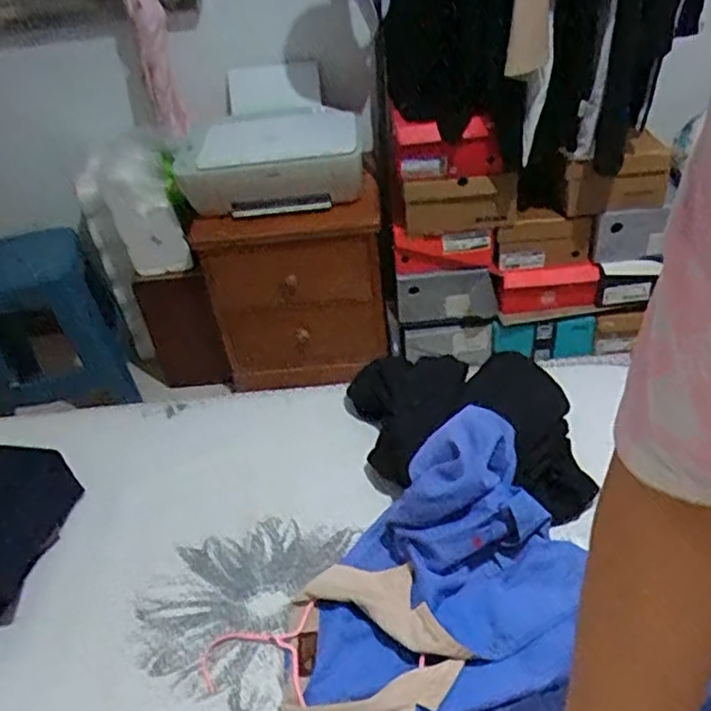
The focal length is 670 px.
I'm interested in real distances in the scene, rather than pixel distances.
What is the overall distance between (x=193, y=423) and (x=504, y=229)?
2.719 ft

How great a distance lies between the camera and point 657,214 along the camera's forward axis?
1478 mm

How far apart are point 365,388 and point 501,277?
67.9 cm

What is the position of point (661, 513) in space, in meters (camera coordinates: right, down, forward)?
(0.185, 0.096, 0.407)

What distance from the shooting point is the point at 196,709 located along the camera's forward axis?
71.8 cm

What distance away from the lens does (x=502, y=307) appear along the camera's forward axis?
5.278 ft

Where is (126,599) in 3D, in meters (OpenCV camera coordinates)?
(-0.283, 0.302, 0.833)

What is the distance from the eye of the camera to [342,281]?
1.560 m

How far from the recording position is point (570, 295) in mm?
1581

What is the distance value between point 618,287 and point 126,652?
50.48 inches

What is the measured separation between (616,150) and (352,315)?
0.681m

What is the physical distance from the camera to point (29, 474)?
0.919 m

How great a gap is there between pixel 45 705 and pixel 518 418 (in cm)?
65.9

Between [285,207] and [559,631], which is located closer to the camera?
[559,631]

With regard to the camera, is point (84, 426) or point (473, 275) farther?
point (473, 275)

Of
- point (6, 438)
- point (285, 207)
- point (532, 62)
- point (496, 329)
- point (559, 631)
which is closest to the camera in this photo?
point (559, 631)

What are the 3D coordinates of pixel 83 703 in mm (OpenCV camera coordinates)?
(-297, 379, 733)

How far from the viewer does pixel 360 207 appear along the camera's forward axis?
4.910ft

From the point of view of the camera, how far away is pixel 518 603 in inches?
28.66

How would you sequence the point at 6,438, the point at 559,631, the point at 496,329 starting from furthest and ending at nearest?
the point at 496,329 > the point at 6,438 > the point at 559,631

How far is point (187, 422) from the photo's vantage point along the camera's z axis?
1057mm

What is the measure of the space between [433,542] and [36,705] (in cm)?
48.0

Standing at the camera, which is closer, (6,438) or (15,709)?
(15,709)
